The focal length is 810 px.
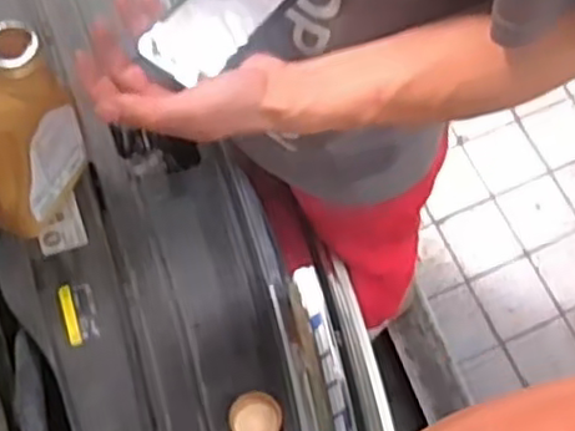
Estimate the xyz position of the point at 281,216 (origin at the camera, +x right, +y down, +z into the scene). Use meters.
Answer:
(-0.007, 0.001, 0.923)

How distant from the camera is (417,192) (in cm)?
96.5

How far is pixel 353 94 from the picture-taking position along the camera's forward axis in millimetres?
596

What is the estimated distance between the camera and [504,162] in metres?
1.894

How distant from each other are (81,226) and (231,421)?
25.4 centimetres

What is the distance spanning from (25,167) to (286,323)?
0.302m

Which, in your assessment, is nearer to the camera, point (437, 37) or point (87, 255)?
point (437, 37)

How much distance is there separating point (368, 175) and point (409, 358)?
0.843m

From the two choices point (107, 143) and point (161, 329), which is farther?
point (107, 143)

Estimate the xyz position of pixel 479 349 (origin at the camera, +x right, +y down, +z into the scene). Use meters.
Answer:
(0.405, 0.282, 1.695)

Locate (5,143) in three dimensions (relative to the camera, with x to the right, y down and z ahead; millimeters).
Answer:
(-238, -60, 697)

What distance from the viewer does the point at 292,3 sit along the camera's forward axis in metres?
0.661

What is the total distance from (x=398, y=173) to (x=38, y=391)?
16.23 inches

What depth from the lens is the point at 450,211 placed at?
182.2cm

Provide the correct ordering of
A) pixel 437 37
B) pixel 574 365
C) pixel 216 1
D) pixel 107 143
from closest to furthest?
pixel 437 37, pixel 216 1, pixel 107 143, pixel 574 365

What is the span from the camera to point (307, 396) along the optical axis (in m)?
0.829

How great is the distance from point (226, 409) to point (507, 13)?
18.48 inches

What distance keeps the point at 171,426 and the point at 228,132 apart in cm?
34.1

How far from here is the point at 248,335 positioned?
0.836 metres

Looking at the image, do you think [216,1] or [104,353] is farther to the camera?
[104,353]

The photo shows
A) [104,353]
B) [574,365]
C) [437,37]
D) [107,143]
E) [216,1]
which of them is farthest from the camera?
[574,365]

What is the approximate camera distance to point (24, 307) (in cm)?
81.7

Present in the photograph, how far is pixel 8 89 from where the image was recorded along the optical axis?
2.238ft
